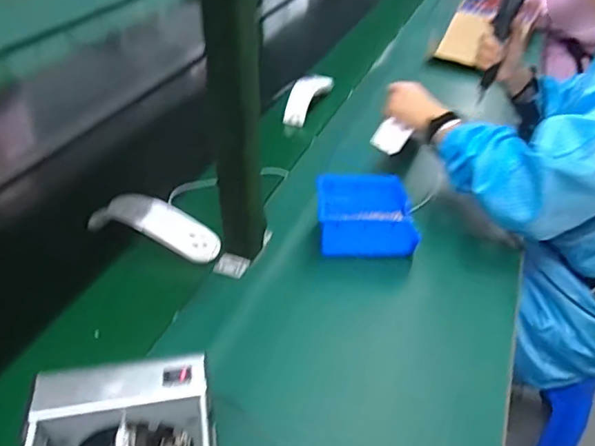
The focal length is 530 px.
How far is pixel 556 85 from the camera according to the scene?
3.347ft

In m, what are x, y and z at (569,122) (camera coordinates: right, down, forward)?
(0.346, -0.125, 0.671)

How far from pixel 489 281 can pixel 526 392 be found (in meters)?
0.81

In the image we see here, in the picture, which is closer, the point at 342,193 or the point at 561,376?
the point at 342,193

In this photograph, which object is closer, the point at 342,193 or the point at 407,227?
the point at 407,227

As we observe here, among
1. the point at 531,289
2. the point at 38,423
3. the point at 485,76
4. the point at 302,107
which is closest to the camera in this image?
the point at 38,423

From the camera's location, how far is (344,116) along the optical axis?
1138 millimetres

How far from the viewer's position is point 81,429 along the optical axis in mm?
380

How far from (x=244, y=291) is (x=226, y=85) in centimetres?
24.7

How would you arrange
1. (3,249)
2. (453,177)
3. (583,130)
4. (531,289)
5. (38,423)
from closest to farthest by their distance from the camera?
(38,423)
(583,130)
(453,177)
(531,289)
(3,249)

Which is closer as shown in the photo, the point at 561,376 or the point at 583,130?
the point at 583,130

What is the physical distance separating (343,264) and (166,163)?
993 millimetres

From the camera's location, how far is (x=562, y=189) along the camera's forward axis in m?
0.67

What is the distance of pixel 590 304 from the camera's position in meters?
0.83

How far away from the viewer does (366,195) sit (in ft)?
2.51

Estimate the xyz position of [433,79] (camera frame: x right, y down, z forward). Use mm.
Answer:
(331, -342, 1304)

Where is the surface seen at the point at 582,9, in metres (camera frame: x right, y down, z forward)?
(0.844, -0.624, 1.595)

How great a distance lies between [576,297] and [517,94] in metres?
0.40

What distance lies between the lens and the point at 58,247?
4.590 feet

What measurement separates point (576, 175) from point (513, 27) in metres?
0.38

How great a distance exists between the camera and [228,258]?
2.347 feet

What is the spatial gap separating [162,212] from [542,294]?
62.4 cm

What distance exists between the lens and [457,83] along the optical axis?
129.2cm
